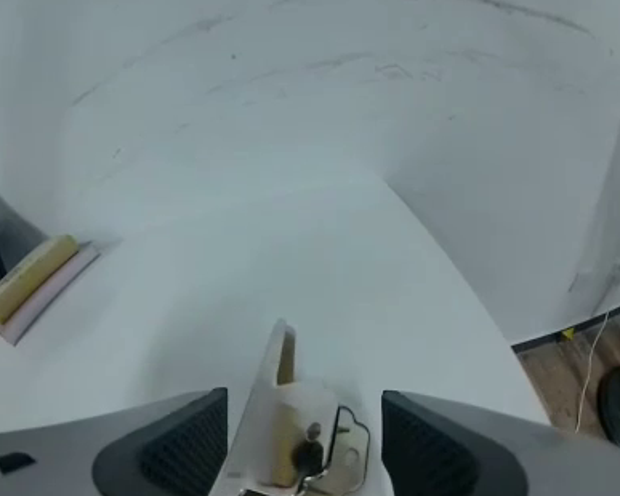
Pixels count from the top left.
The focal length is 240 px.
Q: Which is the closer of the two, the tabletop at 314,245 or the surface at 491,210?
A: the tabletop at 314,245
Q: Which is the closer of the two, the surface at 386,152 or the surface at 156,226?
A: the surface at 386,152
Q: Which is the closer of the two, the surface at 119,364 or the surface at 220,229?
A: the surface at 119,364
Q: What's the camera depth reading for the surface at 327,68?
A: 33.4 centimeters
